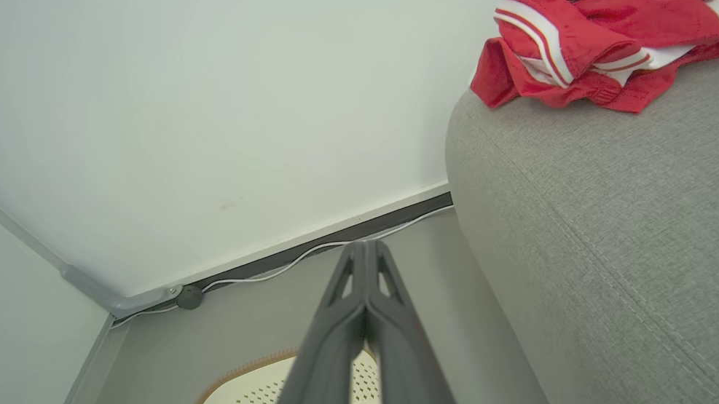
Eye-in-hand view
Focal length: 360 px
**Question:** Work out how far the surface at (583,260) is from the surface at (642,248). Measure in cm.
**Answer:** approximately 3.3 cm

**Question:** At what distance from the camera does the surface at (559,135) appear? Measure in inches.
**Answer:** approximately 11.3 in

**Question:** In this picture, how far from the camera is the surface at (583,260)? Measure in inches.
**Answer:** approximately 8.8 in

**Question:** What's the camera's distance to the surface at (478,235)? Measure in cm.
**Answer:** approximately 40.0 cm

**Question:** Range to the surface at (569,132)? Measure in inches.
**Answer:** approximately 11.1 in

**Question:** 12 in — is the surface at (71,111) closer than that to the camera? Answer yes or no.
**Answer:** no

